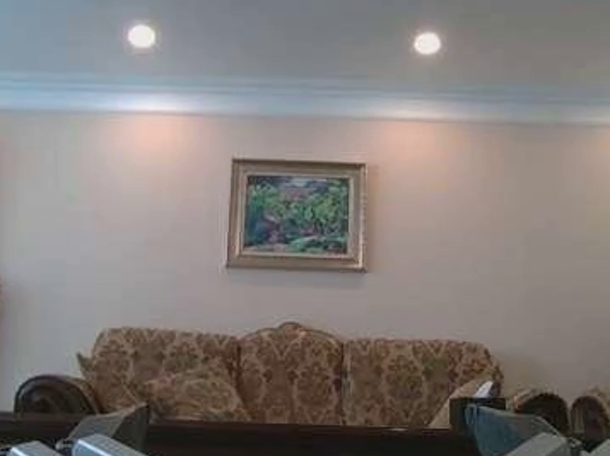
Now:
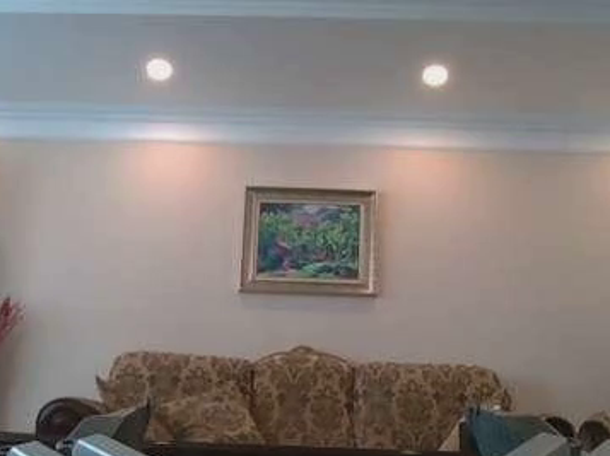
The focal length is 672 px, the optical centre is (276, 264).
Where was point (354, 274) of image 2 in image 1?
[343, 248]
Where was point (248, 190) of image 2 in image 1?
[235, 163]
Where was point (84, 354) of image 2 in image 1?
[66, 330]
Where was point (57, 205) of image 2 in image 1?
[37, 178]
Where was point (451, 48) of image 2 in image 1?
[445, 15]
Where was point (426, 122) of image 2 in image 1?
[417, 93]
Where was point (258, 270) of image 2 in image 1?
[245, 245]
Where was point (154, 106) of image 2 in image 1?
[138, 76]
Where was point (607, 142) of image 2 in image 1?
[602, 114]
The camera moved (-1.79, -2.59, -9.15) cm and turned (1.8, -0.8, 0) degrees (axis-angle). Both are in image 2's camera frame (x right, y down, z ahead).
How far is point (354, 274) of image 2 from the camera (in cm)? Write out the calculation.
Same point in image 1: (343, 248)
Lens distortion: small
Without the rotation = (343, 248) rotated by (-1.8, 0.8, 0) degrees = (352, 269)
Parallax in y = 269 − 274 = -5 px, too small to triangulate
Estimated depth ≈ 390.0 cm
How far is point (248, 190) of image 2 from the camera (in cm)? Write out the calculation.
Same point in image 1: (235, 163)
Lens distortion: small
Without the rotation = (235, 163) rotated by (-1.8, 0.8, 0) degrees = (245, 185)
Parallax in y = 185 − 190 = -5 px, too small to triangulate
Estimated depth ≈ 403.5 cm
